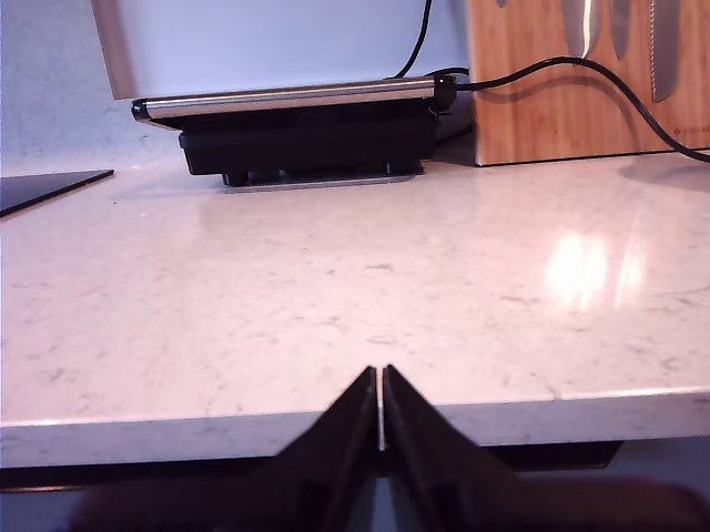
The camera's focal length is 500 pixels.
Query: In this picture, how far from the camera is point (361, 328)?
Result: 8.7 inches
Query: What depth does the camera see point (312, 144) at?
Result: 18.8 inches
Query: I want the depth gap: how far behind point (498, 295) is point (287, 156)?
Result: 9.4 inches
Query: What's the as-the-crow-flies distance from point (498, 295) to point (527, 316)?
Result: 0.9 inches
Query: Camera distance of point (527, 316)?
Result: 8.8 inches
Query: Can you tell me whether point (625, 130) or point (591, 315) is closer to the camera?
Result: point (591, 315)
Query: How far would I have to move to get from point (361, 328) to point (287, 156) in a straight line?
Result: 12.0 inches
